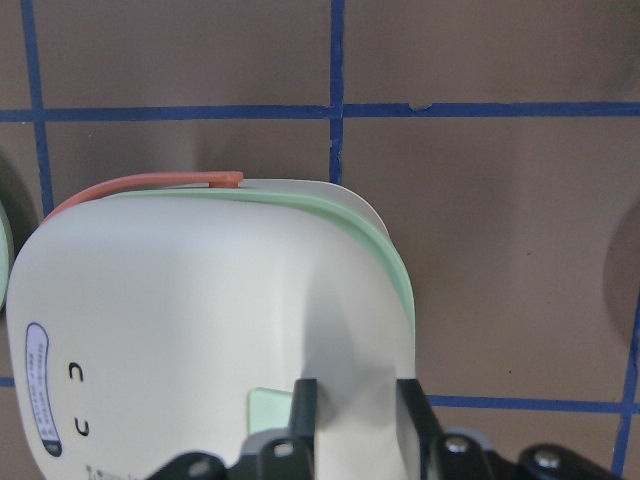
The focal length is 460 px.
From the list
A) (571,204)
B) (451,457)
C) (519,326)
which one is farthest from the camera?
(519,326)

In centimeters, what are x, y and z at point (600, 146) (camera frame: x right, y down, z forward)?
(20.2, -6.6, 33.9)

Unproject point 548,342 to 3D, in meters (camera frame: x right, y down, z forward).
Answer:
(0.179, 0.085, 0.372)

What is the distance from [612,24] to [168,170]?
344 millimetres

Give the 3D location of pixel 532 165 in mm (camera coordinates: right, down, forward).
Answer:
(154, -53, 345)

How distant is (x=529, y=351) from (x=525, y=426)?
0.224 ft

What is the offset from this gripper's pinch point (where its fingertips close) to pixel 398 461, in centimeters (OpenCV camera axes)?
(1.6, 2.2, 0.9)

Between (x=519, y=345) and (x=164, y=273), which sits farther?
(x=519, y=345)

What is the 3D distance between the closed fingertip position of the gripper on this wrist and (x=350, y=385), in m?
0.009

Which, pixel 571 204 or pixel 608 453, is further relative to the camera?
pixel 608 453

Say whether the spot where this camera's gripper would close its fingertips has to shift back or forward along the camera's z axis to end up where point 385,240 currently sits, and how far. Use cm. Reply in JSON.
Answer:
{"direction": "forward", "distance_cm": 3.8}

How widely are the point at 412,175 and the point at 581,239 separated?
138 millimetres

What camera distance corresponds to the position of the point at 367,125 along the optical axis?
13.76 inches

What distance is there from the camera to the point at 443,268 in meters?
0.367

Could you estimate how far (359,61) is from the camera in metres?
0.341

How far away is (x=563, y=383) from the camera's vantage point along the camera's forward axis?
378mm

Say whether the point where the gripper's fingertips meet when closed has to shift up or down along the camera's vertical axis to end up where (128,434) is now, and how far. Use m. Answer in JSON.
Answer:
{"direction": "down", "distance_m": 0.023}

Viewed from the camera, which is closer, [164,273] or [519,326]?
[164,273]

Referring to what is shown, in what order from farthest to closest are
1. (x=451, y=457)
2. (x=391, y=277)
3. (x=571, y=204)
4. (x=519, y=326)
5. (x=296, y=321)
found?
(x=519, y=326), (x=571, y=204), (x=391, y=277), (x=296, y=321), (x=451, y=457)

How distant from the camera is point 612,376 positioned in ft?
1.225

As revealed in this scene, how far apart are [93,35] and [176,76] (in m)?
0.071

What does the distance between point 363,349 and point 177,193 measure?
11.0 centimetres

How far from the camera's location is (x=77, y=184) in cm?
38.0

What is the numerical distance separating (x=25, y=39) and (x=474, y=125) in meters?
0.352

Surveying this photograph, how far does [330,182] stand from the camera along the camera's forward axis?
0.361 metres

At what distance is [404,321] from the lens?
18.5 centimetres

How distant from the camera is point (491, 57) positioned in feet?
1.091
